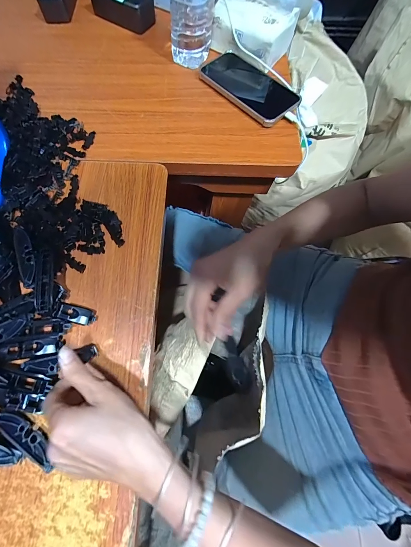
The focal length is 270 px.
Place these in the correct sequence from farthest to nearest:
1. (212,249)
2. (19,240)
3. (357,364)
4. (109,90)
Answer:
(212,249), (109,90), (357,364), (19,240)

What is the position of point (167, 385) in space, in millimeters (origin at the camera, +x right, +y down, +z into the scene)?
(-57, 145, 388)

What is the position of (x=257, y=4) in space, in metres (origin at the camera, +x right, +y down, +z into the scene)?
(0.081, -0.425, 0.370)

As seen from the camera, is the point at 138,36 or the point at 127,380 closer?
the point at 127,380

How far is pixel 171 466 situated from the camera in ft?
0.783

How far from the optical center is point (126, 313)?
1.060ft

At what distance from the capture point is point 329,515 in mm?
406

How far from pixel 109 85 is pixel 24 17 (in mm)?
297

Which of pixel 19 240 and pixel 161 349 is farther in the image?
pixel 161 349

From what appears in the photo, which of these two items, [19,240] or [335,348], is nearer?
[19,240]

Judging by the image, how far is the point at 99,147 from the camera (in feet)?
1.225

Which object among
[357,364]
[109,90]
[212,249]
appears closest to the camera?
[357,364]

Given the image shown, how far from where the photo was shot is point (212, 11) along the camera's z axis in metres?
0.382

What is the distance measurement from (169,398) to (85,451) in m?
0.167

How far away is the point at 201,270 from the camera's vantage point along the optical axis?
277mm

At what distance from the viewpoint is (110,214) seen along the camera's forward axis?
0.338 m

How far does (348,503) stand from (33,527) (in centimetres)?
35.7

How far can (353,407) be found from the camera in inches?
13.67

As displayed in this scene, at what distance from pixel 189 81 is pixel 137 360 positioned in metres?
0.453

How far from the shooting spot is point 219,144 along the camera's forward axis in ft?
1.297

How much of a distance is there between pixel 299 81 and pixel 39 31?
0.529 metres

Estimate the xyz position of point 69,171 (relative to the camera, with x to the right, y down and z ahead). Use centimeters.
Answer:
(-20.4, -15.4, 35.7)

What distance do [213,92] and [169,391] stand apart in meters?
0.469
